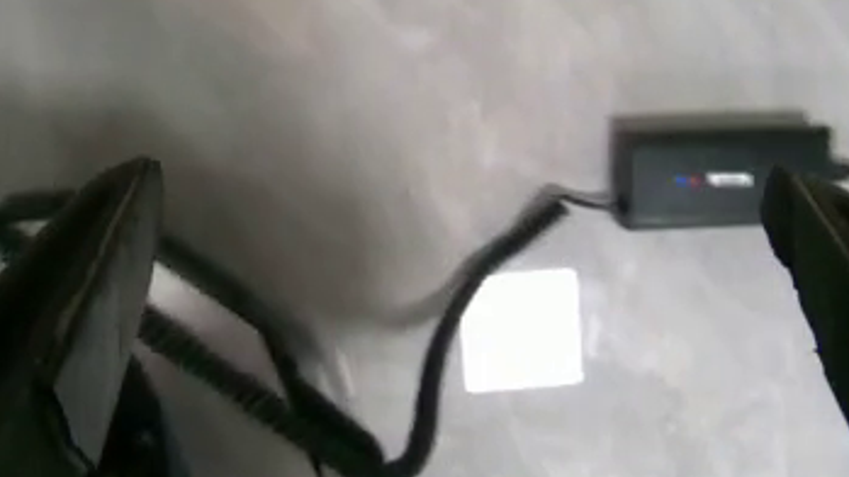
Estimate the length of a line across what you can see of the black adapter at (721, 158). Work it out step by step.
True size ≈ 11.3 cm
Edges: (720, 116), (725, 225)
Size in the image = √((725 - 720)² + (225 - 116)²) = 109 px
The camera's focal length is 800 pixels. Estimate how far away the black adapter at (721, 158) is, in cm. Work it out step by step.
Depth = focal length × true size / size in the image = 800 × 11.3 / 109 = 82.9 cm
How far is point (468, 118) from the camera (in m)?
0.799
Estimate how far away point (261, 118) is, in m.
0.786
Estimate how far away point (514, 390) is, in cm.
84.6
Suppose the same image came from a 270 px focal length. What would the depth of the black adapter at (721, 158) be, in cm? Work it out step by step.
Depth = focal length × true size / size in the image = 270 × 11.3 / 109 = 28.0 cm
